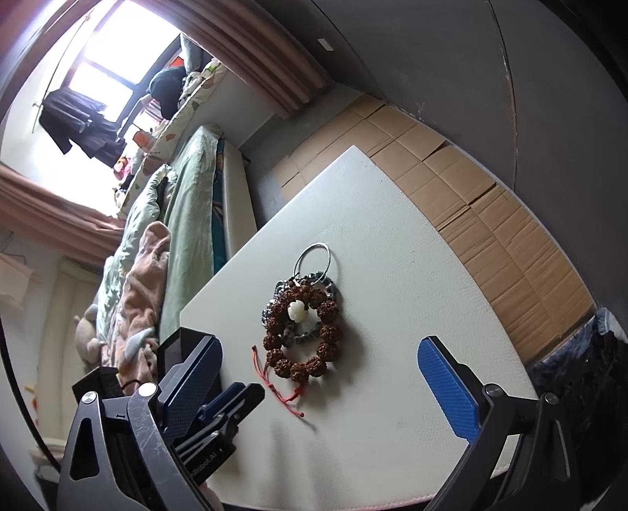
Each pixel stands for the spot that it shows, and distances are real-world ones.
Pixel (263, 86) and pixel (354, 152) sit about 1320 mm from each other.
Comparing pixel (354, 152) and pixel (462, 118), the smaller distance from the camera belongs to pixel (354, 152).
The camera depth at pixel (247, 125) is 1426 mm.
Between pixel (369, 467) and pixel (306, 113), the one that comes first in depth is pixel (369, 467).
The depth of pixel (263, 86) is 1107 mm.
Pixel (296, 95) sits 1227 mm from the camera.
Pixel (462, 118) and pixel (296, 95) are 1137 mm apart.
